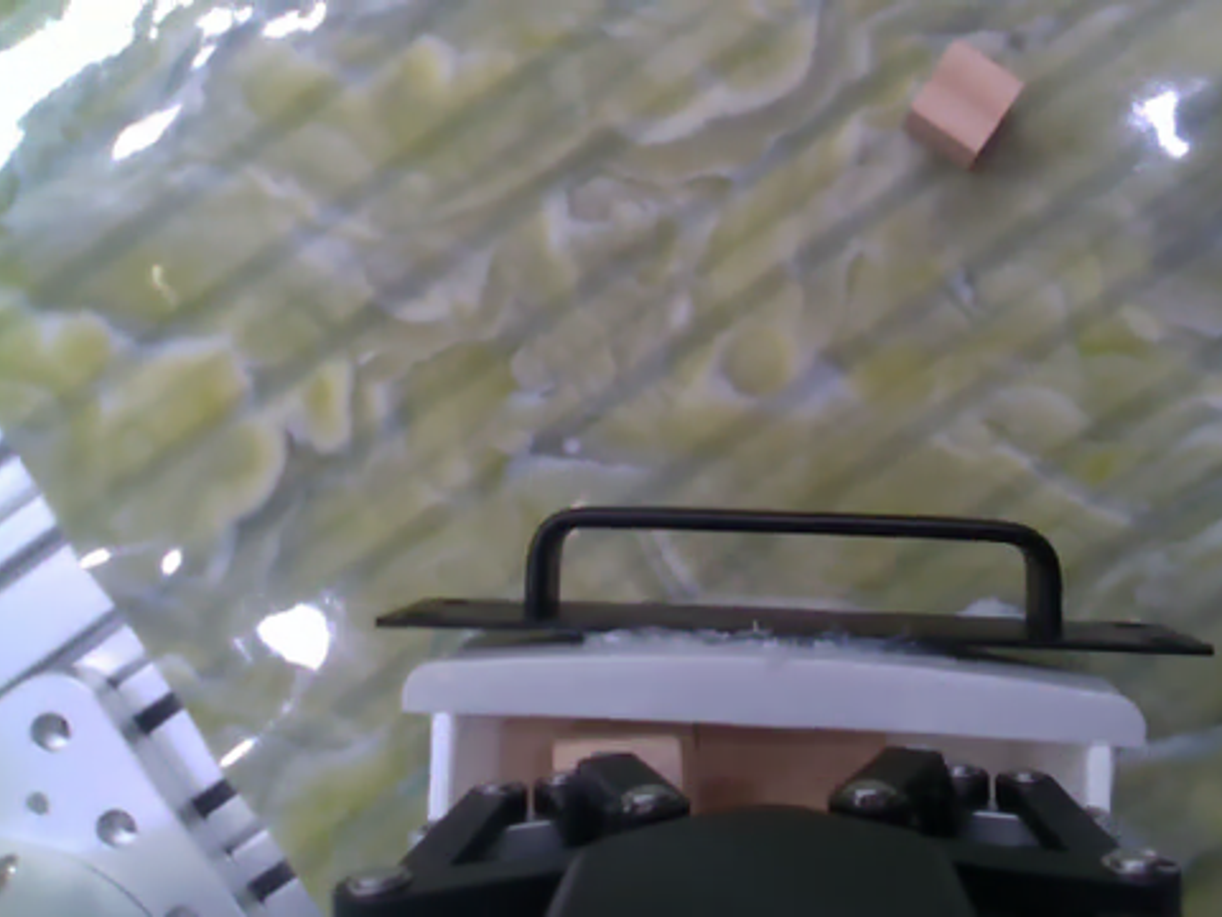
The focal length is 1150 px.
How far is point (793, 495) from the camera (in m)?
0.448
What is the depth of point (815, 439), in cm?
44.7
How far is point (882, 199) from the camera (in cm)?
44.1
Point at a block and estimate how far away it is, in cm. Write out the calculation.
Pixel: (968, 92)
Edge pixels: (932, 150), (991, 61)
Apparent size = √((991 − 932)² + (150 − 61)²) = 107 px
True size ≈ 3.8 cm
Distance = focal length × true size ÷ apparent size = 1150 × 3.8 ÷ 107 = 40.8 cm
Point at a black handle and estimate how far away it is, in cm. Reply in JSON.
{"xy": [922, 526], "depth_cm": 29.4}
